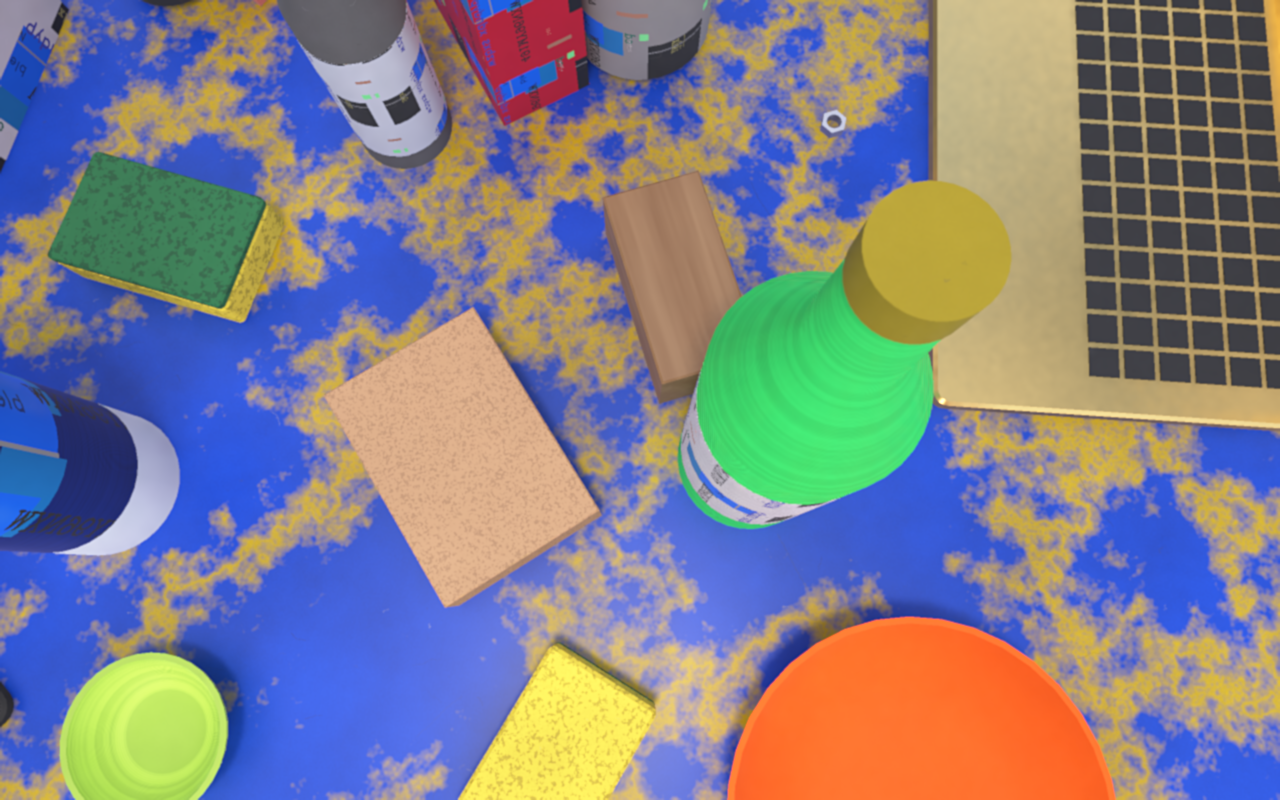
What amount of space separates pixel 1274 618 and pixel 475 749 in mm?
419

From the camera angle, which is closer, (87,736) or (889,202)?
(889,202)

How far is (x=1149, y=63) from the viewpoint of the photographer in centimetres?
50.4

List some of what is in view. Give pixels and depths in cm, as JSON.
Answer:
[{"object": "nut", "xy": [836, 118], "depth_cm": 50.6}, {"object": "laptop", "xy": [1116, 205], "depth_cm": 48.7}]

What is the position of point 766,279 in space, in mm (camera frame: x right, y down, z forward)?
(71, -68, 489)

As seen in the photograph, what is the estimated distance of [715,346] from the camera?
0.284 meters

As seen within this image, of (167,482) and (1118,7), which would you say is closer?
(167,482)

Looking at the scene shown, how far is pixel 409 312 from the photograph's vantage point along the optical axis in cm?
48.5

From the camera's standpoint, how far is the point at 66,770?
41.2 cm

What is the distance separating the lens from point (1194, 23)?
0.509 metres

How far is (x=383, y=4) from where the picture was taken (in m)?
0.383

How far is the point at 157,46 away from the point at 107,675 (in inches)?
14.13

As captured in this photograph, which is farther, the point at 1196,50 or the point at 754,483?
the point at 1196,50

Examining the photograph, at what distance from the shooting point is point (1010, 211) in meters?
0.486

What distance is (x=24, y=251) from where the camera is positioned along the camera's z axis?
0.491m

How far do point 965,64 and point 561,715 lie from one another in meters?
0.423

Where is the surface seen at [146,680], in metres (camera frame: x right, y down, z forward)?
(-0.248, 0.141, 0.436)

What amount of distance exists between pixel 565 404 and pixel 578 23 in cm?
20.1
